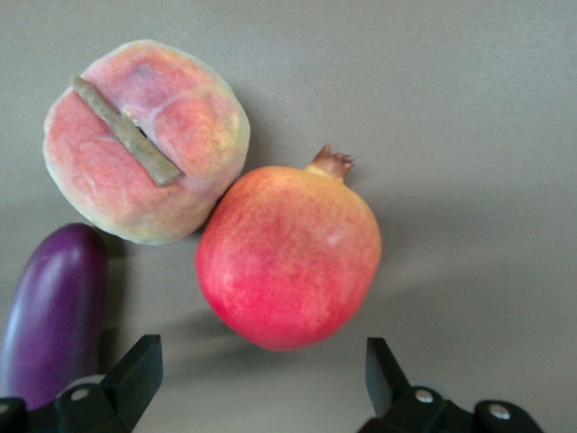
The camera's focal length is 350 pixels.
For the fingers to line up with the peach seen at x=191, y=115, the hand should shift 0.020 m left.
